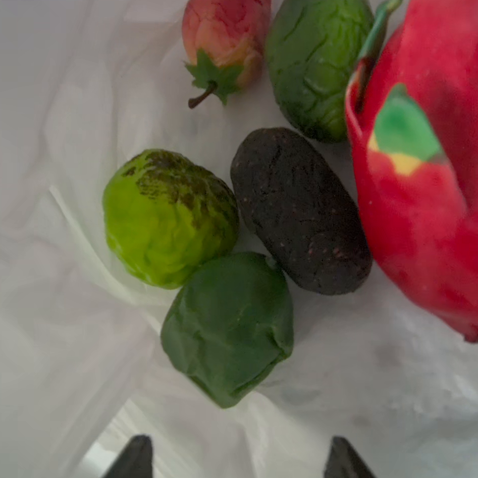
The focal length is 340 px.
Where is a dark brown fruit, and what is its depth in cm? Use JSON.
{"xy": [296, 205], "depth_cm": 15.1}
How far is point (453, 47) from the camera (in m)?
0.095
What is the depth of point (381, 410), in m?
0.169
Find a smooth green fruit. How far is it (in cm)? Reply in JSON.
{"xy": [228, 325], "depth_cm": 15.6}
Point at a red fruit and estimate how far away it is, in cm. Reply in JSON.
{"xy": [228, 9], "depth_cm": 18.0}
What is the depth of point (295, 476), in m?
0.187
